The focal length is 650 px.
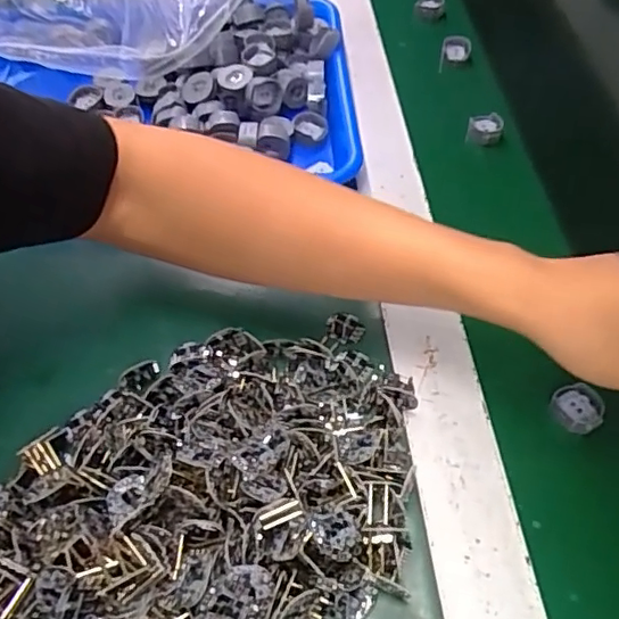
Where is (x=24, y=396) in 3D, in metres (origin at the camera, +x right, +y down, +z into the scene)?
(-0.171, 0.052, 0.387)

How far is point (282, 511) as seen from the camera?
0.317 meters

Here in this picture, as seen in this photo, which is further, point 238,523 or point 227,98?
point 227,98

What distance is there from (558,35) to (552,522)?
117.5 cm

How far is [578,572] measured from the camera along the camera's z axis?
33.9 centimetres

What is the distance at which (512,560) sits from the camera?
330mm

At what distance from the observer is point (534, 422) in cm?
38.4

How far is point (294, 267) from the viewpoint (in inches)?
14.26

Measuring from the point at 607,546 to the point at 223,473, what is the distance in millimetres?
209

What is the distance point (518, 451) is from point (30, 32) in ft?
1.735

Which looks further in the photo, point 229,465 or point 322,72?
point 322,72

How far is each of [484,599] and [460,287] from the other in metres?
0.156

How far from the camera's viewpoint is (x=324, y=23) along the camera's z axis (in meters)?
0.564

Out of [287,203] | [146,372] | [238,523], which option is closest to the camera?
[238,523]

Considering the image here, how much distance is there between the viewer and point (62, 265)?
0.472m

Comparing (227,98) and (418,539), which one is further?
(227,98)

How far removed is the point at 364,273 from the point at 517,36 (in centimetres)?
115.7

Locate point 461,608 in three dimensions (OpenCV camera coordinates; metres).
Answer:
(0.075, 0.147, 0.318)

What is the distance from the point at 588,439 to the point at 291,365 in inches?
7.03

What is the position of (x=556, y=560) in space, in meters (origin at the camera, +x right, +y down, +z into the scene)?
(0.131, 0.133, 0.343)

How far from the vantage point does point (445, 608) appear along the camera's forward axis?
31.9cm

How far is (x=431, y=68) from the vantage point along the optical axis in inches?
23.97

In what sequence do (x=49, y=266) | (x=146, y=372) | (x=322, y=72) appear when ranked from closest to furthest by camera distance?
(x=146, y=372), (x=49, y=266), (x=322, y=72)
